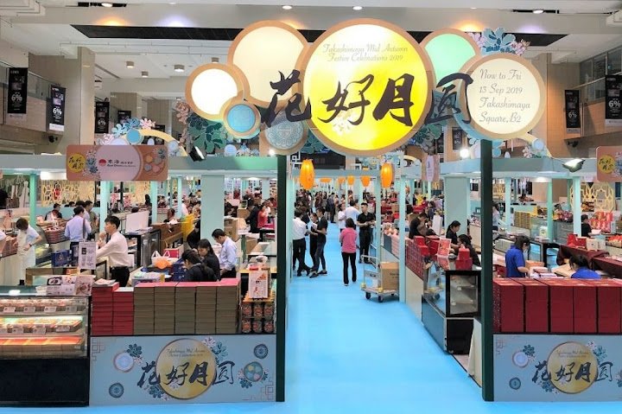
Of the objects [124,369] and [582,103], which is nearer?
[124,369]

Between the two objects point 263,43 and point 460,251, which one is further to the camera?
point 460,251

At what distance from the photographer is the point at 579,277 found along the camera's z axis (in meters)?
5.70

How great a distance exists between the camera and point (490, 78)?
4512mm

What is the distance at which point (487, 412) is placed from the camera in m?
4.69

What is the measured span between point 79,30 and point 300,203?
11817 millimetres

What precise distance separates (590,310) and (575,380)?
702mm

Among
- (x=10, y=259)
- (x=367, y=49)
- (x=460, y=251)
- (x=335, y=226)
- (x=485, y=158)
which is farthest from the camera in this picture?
(x=335, y=226)

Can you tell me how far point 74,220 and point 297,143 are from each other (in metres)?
7.53

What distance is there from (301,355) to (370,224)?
7455 millimetres

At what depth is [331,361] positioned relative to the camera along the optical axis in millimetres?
6070

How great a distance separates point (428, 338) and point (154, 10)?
9.98m

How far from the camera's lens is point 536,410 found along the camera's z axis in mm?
4715

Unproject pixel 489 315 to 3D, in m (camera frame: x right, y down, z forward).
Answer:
(1.77, 1.08, 4.95)

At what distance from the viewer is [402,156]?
9484 mm

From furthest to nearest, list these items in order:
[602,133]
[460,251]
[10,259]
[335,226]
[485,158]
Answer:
[335,226], [602,133], [10,259], [460,251], [485,158]

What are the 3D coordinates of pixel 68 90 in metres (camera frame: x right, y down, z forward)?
(-7.77, -3.74, 15.98)

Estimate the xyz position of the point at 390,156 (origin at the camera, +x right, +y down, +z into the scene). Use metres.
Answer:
(1.80, -1.14, 11.36)

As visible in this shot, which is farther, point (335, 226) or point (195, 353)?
point (335, 226)

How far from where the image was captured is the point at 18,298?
16.1 feet

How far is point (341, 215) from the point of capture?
15.7m

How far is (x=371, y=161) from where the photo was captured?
582 inches

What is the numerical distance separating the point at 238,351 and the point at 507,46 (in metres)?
3.90
